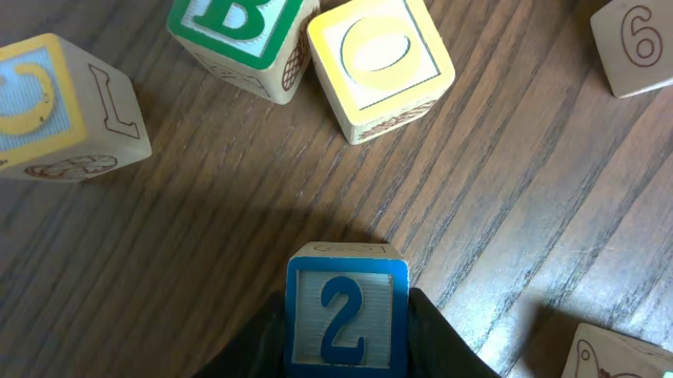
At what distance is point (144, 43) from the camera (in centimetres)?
11.6

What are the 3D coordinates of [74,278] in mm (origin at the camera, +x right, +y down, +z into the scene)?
(-88, 30, 113)

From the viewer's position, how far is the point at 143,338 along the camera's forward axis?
0.112 metres

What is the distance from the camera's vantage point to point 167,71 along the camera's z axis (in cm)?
11.5

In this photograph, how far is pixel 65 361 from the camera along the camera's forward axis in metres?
0.112

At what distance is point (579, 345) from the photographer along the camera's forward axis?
0.349 ft

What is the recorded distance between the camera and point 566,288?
0.111 metres

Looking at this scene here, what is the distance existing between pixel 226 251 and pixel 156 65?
0.068 metres

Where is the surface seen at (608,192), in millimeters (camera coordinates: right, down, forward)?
(89, 1, 112)

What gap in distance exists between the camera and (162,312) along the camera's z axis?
0.367 ft

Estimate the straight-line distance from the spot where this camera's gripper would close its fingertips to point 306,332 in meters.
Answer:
0.016

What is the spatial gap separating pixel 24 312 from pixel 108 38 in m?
0.096

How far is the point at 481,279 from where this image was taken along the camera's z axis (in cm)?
11.1

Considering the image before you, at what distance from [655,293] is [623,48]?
0.079m

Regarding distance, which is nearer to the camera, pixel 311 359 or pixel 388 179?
pixel 311 359

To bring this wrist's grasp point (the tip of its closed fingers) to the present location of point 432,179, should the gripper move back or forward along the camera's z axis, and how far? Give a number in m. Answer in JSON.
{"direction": "forward", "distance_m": 0.017}

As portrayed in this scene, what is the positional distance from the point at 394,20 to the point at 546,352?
112 millimetres

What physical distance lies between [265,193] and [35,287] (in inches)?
3.27

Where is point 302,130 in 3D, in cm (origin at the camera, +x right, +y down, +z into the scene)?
(-1.2, -2.0, 11.4)

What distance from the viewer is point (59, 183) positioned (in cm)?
11.4

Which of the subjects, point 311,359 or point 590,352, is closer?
point 311,359

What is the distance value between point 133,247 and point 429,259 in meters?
0.098

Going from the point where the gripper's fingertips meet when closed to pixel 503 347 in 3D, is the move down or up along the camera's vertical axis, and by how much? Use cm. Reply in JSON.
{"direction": "down", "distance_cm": 1.8}

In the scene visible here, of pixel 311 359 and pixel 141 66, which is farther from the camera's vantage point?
pixel 141 66

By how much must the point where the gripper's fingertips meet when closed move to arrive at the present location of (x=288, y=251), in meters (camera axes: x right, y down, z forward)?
(-0.016, -0.013, 0.017)
